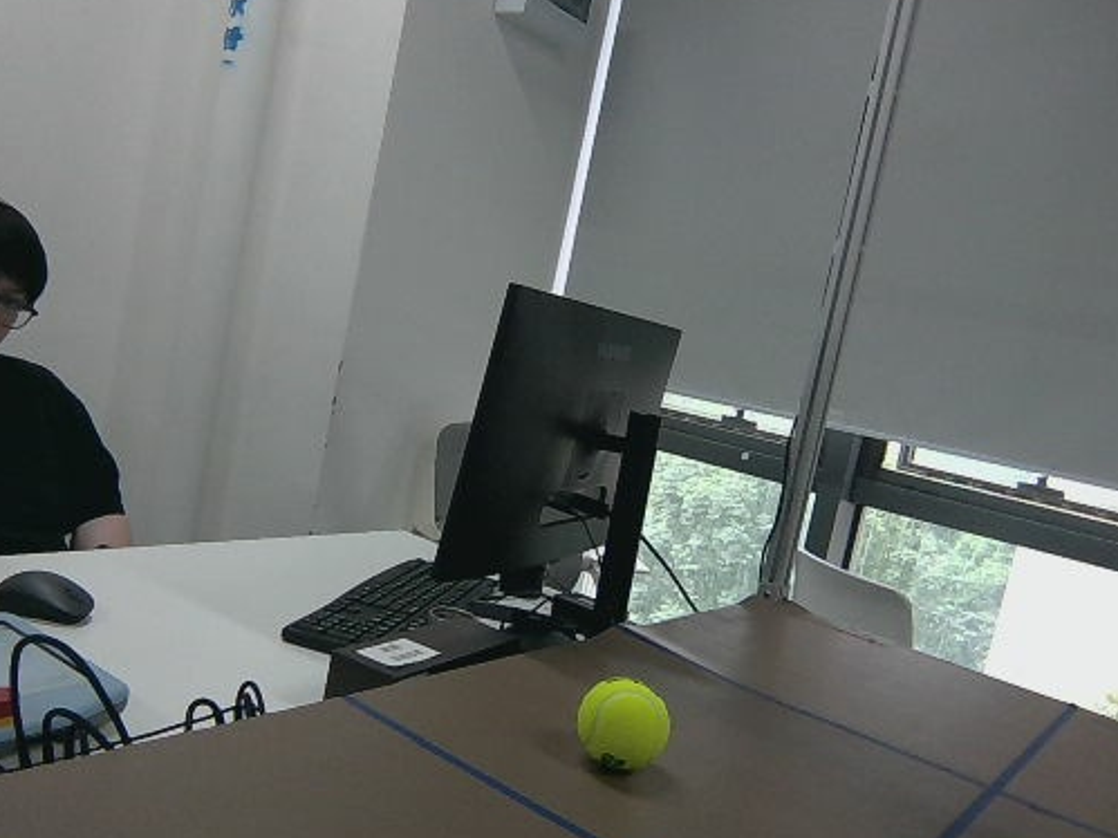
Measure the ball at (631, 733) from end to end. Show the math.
Real span ~ 6.8 cm
Endpoints: (588, 690), (655, 757)
Span in the image = sqrt((655 - 588)**2 + (757 - 690)**2) = 95 px
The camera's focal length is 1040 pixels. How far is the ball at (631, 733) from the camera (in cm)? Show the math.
Distance from the camera = focal length * real span / span in the image = 1040 * 6.8 / 95 = 74.4 cm
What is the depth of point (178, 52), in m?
2.52
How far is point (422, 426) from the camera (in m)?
2.63
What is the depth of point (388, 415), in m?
2.52
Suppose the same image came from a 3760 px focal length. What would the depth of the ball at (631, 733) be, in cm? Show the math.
Distance from the camera = focal length * real span / span in the image = 3760 * 6.8 / 95 = 269.1 cm
